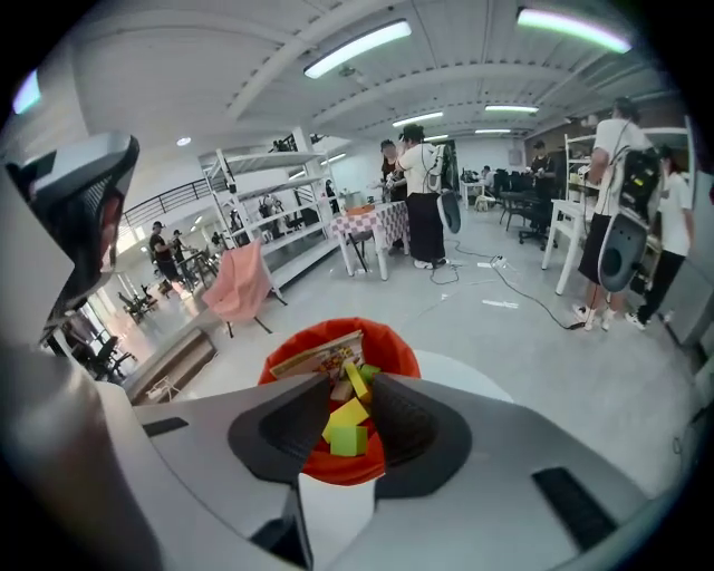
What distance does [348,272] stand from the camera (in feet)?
6.987

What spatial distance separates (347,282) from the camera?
203.4cm

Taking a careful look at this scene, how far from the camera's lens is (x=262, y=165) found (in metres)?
1.922

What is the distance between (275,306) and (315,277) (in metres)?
0.710

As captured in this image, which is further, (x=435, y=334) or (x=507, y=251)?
(x=507, y=251)

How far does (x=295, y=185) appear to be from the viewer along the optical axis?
2.522 m

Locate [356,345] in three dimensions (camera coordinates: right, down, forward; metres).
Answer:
(0.002, 0.073, 0.213)

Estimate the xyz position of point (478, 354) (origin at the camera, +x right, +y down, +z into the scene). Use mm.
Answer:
(776, 409, 880)

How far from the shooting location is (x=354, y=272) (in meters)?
2.216

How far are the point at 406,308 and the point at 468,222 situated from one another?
2835 mm

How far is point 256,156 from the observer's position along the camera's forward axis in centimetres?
154.0

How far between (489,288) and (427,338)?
0.832 metres

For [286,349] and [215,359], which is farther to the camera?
[215,359]

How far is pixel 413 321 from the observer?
49.84 inches

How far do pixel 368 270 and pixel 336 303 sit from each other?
70.1cm

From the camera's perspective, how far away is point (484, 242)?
80.25 inches

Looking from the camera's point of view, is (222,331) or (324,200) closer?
(222,331)

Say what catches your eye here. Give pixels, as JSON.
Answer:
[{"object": "yellow block", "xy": [347, 414]}, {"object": "green block", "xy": [345, 442]}]
